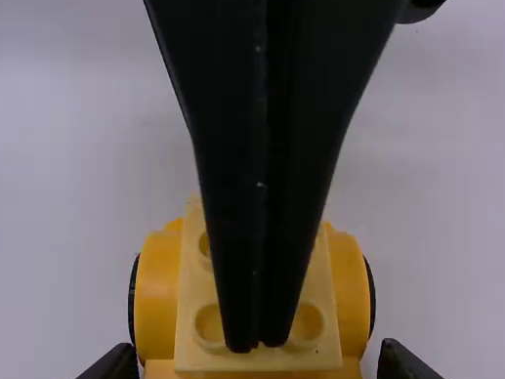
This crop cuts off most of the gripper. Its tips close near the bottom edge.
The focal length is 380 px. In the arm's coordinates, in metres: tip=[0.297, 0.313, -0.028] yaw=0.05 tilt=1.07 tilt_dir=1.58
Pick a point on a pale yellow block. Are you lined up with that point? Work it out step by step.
Pale yellow block: at (258, 363)
Spot straight below the gripper: (256, 365)
Offset right in the picture: about 0.000 m
Offset up in the picture: about -0.006 m
Picture right, in the arm's axes = (cos(yaw), sin(yaw)) = (cos(0.05), sin(0.05)) = (0.999, 0.050)
Picture up, in the arm's axes = (-sin(yaw), cos(yaw)) = (-0.050, 0.999)
Move = offset right * picture right + offset up * picture up = 0.000 * (0.999, 0.050) + (-0.006) * (-0.050, 0.999) = (0.000, -0.006) m
Goal = tip + move = (0.297, 0.313) + (0.000, -0.006) = (0.297, 0.307) m
Length of the move = sqrt(0.000^2 + (-0.006)^2) = 0.006 m
Lined up (within 0.02 m)? 0.006 < 0.02, so yes
